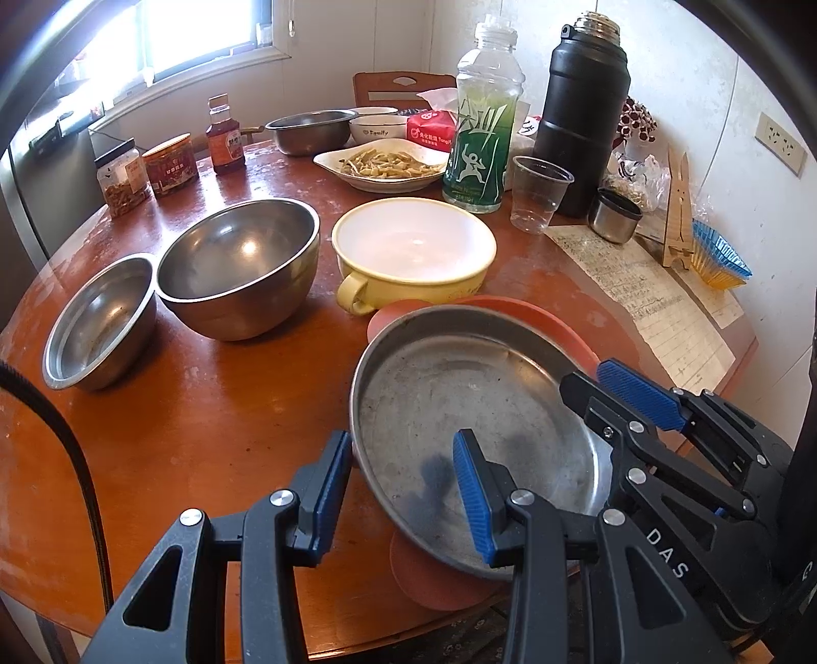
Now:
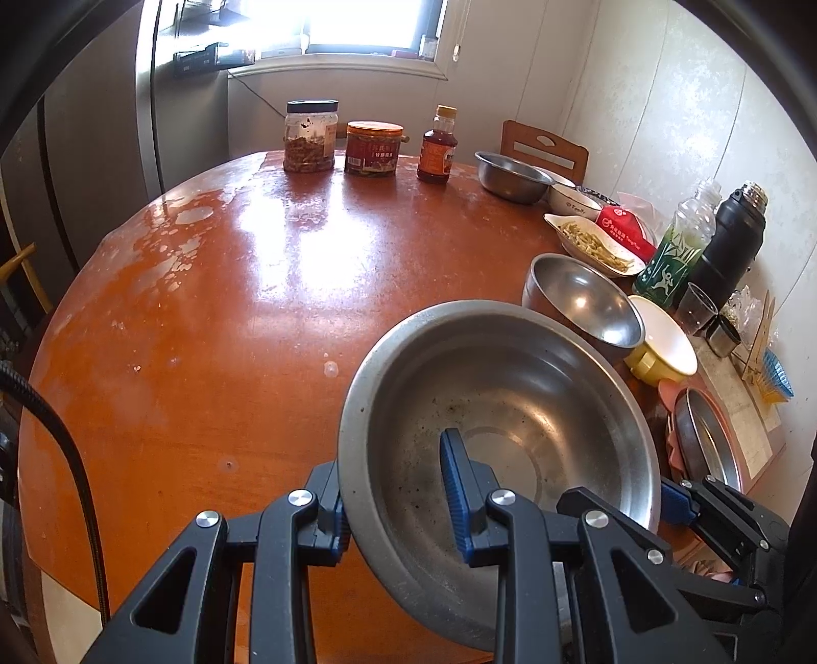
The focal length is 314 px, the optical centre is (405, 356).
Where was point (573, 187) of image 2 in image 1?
[392, 112]
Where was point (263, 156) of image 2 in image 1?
[105, 208]
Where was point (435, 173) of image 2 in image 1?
[226, 163]
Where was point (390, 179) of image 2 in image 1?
[192, 186]
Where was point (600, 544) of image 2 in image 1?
on the gripper
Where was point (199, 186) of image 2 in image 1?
[55, 261]
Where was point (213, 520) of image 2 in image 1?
on the gripper
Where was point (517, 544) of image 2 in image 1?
on the gripper
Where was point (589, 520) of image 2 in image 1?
on the gripper
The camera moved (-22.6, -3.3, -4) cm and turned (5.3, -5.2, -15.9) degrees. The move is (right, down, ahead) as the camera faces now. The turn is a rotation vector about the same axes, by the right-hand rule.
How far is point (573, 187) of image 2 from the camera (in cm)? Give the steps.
Match in image 1: (392, 112)
Lens distortion: too large to triangulate
Depth ~ 53.5 cm
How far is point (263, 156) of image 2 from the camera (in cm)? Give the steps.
Match in image 1: (105, 208)
Lens distortion: too large to triangulate
Depth ~ 54.2 cm
